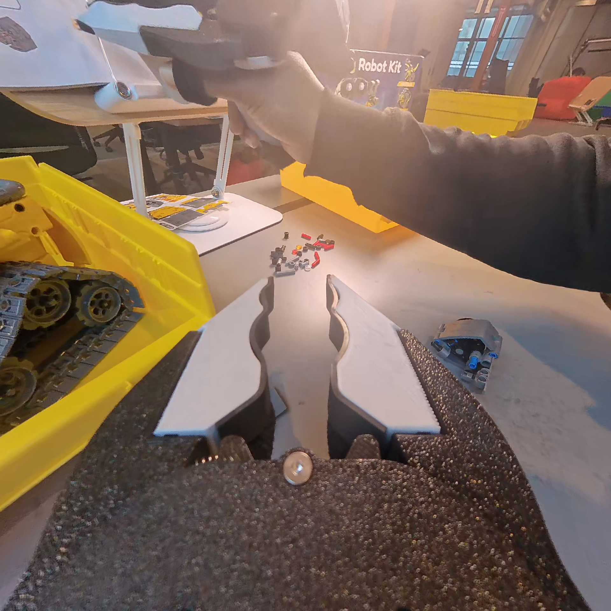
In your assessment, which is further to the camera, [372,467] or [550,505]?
[550,505]

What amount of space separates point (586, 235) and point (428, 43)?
15.587 ft

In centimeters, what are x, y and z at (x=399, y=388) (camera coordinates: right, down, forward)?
(2.7, 2.4, 7.4)

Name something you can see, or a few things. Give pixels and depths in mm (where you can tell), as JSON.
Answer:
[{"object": "grey table", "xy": [412, 290], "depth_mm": 307}, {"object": "book stand", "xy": [205, 219], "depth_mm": 392}, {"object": "yellow bin", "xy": [138, 263], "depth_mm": 212}, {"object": "yellow tracked vehicle model", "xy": [65, 317]}, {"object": "small grey assembly", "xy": [470, 353], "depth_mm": 218}, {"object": "dark sleeve", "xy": [463, 204], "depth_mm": 233}]

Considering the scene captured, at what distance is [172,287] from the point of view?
19.8 centimetres

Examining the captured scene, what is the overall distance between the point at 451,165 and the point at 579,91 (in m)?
3.328

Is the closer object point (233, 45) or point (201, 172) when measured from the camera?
point (233, 45)

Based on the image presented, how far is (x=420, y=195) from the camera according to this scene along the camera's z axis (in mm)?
234

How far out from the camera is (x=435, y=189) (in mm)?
229

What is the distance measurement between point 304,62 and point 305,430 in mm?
270

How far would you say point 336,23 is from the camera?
0.168m

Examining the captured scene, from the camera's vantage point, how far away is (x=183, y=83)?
7.81 inches

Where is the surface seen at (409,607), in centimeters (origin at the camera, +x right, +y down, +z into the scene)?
(1.5, 4.3, 3.7)

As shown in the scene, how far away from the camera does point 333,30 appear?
0.171 m

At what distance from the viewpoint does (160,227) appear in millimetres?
173

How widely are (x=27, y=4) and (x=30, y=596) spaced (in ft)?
1.067

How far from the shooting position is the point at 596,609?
125mm
